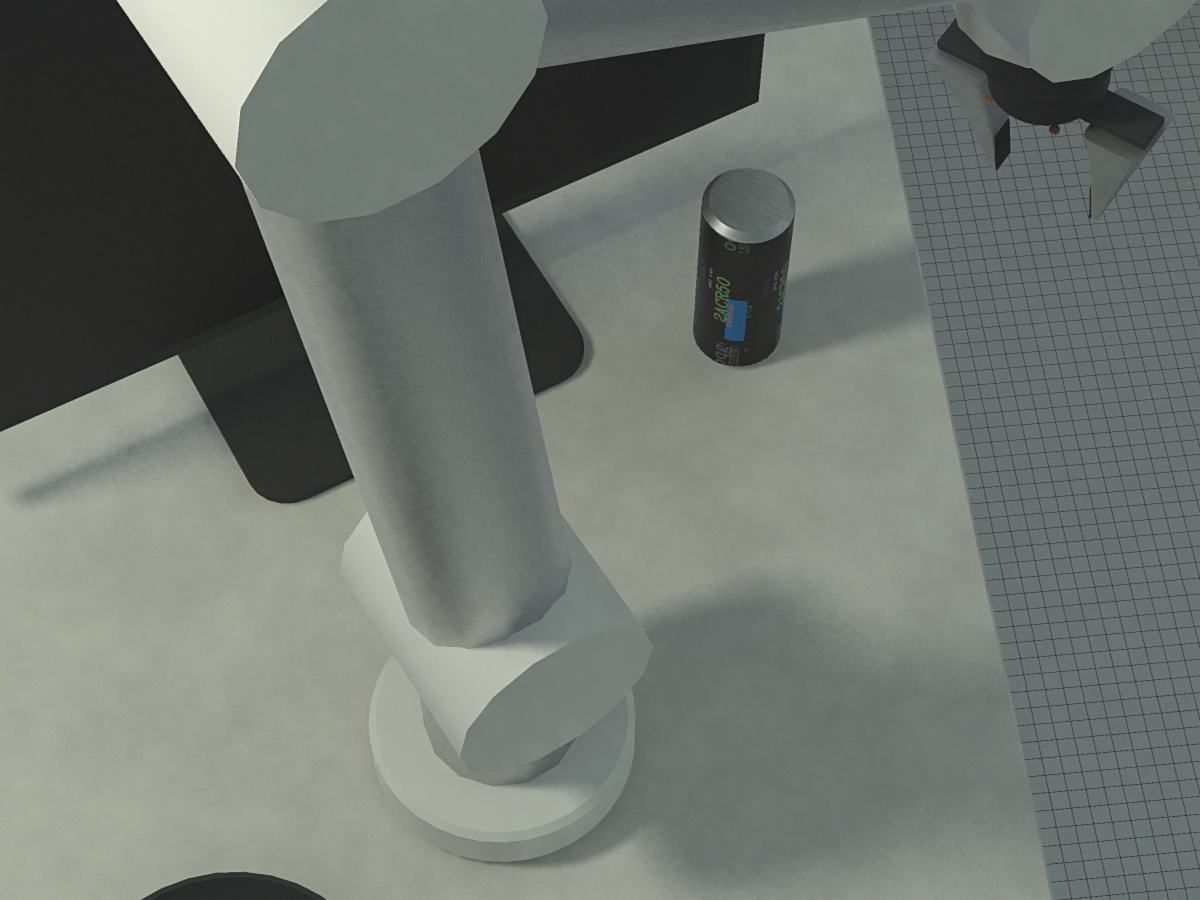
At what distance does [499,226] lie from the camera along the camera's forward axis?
1497 mm

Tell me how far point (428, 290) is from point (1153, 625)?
4.950 feet

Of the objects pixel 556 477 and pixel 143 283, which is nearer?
pixel 143 283

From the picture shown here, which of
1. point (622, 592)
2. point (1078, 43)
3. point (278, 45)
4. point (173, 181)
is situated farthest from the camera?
point (622, 592)

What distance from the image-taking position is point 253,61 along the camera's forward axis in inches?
27.47

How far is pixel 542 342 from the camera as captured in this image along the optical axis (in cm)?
145.1

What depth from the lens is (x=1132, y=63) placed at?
2600mm

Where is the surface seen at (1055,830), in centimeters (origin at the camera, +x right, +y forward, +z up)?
(40.4, 213.2, -33.7)

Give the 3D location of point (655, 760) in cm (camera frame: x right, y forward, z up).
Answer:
(3.0, 131.8, -17.0)

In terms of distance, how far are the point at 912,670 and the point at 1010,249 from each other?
1.194 metres

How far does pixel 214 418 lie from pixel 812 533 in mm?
359

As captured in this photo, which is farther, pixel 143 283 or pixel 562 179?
pixel 562 179

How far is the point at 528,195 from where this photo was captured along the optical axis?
1.423 meters

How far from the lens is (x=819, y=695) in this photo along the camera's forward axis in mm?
1339

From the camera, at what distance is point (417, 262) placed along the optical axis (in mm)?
847

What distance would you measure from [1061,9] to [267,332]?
651 mm

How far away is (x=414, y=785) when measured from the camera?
4.172 ft

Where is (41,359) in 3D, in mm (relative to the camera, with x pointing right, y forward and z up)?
(-304, 1309, 49)

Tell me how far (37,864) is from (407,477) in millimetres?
432

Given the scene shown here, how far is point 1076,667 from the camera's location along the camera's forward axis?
87.29 inches

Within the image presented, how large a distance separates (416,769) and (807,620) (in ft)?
0.799

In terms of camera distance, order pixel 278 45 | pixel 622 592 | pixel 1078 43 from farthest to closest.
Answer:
pixel 622 592 → pixel 1078 43 → pixel 278 45

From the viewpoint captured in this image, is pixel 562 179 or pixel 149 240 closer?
pixel 149 240
